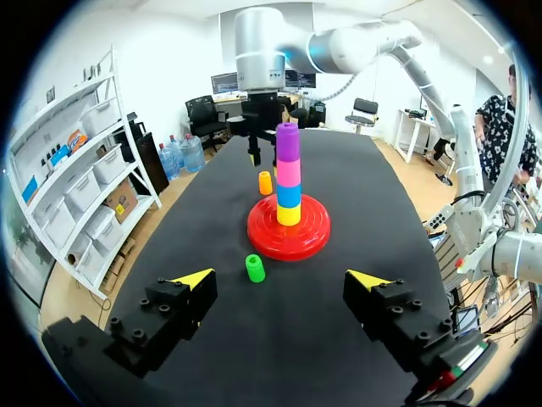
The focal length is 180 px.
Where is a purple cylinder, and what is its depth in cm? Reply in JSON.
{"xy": [286, 131], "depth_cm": 23.5}
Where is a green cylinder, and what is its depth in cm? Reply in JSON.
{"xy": [252, 262], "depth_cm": 26.7}
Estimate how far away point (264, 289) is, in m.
0.27
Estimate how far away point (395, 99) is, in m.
2.23
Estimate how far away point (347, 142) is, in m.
0.74
